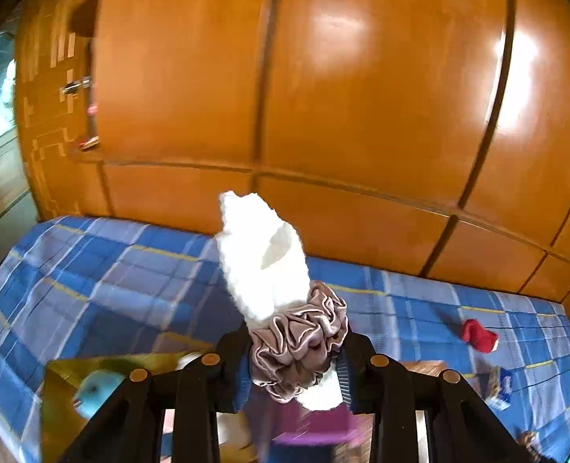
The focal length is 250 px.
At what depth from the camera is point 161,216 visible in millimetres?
495

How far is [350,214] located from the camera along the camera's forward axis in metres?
0.43

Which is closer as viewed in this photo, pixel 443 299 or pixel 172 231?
pixel 443 299

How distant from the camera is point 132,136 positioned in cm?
39.1

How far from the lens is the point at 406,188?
37.9cm

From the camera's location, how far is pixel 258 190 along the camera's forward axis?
42.8cm

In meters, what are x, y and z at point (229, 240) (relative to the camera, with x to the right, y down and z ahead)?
(-0.026, 0.004, 0.113)

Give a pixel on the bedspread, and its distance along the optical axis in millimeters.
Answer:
(97,281), 350 millimeters

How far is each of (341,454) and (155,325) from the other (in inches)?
11.79

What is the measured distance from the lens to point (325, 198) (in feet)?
1.37

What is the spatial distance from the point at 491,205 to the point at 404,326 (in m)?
0.30

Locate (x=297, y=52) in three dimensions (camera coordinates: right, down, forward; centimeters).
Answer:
(1.6, -26.2, 28.7)

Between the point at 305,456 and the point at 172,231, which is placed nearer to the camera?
the point at 305,456

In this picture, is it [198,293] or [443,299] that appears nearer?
[198,293]

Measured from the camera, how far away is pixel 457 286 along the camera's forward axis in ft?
1.47

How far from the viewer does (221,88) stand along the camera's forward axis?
331 mm

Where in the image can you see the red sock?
(479, 335)

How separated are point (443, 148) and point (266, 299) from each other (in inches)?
15.22

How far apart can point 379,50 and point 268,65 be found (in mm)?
164

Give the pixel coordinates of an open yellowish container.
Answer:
(61, 393)

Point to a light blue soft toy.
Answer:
[95,389]
